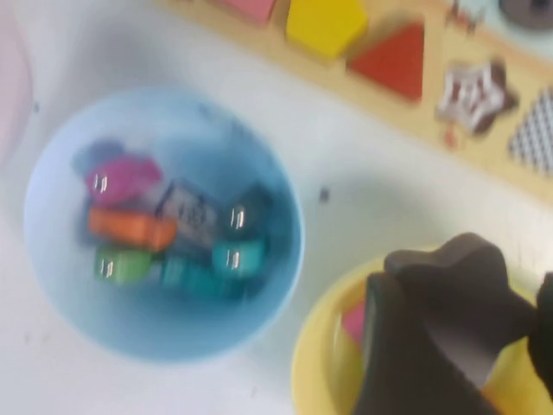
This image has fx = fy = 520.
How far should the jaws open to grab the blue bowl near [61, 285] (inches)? 4.5 inches
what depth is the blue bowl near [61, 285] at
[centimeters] 23.2 centimeters
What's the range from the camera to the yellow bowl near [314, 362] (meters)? 0.241 meters
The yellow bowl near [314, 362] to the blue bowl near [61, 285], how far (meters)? 0.119 meters
